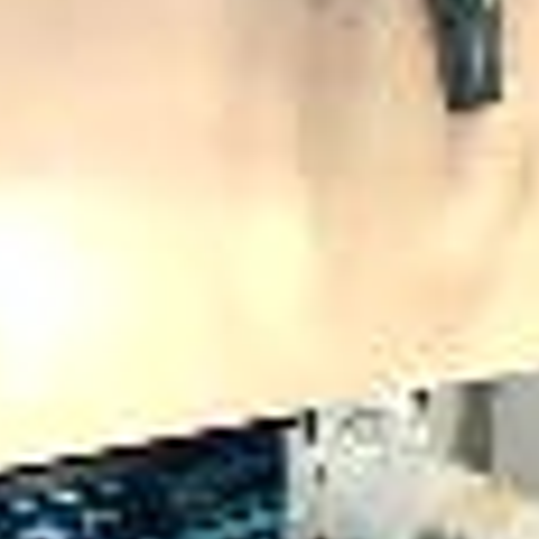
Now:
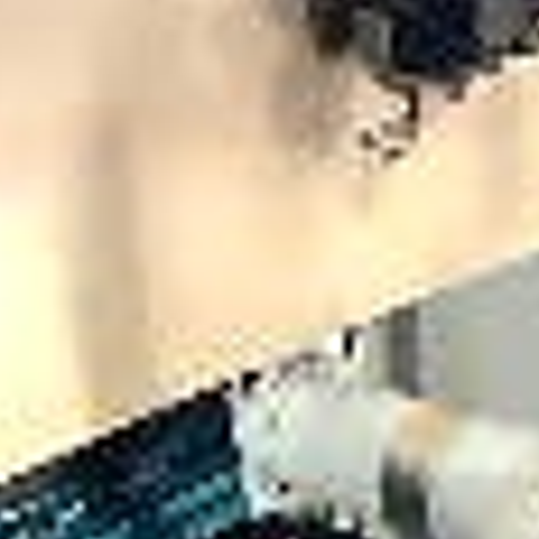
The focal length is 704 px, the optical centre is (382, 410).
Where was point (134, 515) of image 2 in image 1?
[163, 535]
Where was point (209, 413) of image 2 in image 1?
[262, 446]
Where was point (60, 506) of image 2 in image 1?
[91, 505]
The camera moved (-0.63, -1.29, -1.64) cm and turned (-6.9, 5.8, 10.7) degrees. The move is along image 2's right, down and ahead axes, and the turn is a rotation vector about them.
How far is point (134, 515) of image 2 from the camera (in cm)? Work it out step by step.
Same point in image 1: (163, 535)
Lens distortion: too large to triangulate
Depth by eye ≈ 46.7 cm
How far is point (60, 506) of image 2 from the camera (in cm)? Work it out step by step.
Same point in image 1: (91, 505)
Lens distortion: too large to triangulate
Depth by eye ≈ 42.4 cm
